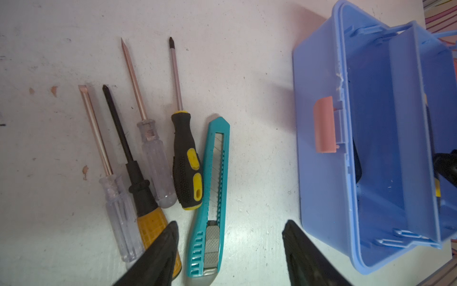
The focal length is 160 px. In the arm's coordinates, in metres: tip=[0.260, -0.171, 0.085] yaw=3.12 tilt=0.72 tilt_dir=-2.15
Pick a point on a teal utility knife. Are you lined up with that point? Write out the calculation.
Teal utility knife: pixel (215, 186)
Going straight down, the gripper lands at: (199, 206)
Offset right in the image ≈ 0.018 m
Offset up in the image ≈ 0.015 m
Image right, in the arm's axes = (cos(yaw), sin(yaw)) = (cos(3.12), sin(3.12)) = (-1.000, 0.022)
Image up, in the arm's axes = (-sin(yaw), cos(yaw)) = (-0.022, -1.000)
Move = offset right · image right + offset up · image up = 0.018 · (-1.000, 0.022) + 0.015 · (-0.022, -1.000) = (-0.018, -0.015) m
New position = tip + move = (0.260, -0.171) + (-0.018, -0.015) = (0.242, -0.186) m
Distance to move = √((-0.018)² + (-0.015)²) = 0.023 m
Lined up (within 0.02 m)? 0.023 ≥ 0.02, so no
